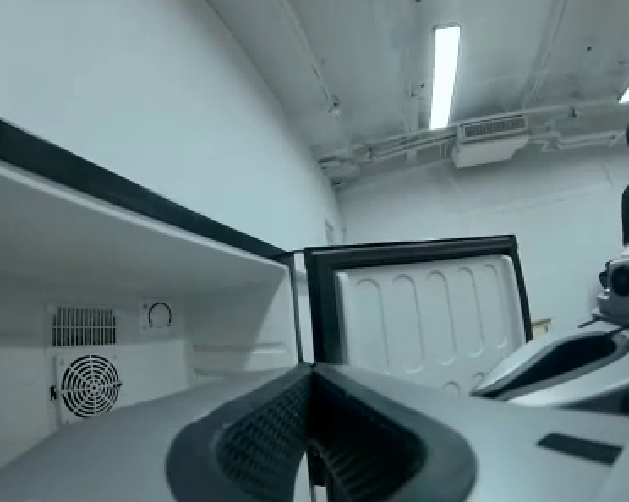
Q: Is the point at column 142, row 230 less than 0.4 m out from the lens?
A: yes
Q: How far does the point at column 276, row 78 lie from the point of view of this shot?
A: 2.07 m
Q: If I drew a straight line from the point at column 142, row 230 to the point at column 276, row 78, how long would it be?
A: 2.50 m
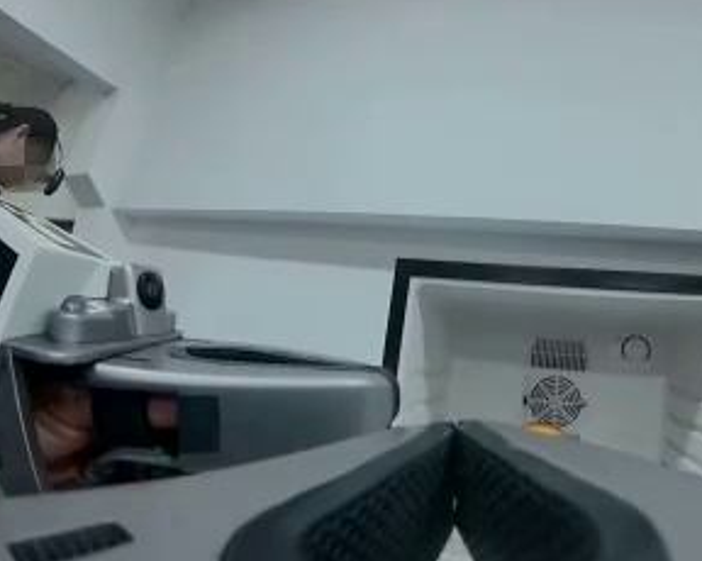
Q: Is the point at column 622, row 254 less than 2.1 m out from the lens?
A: yes
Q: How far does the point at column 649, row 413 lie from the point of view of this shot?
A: 0.43 m
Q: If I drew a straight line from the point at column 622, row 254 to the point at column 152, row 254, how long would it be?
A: 2.18 m
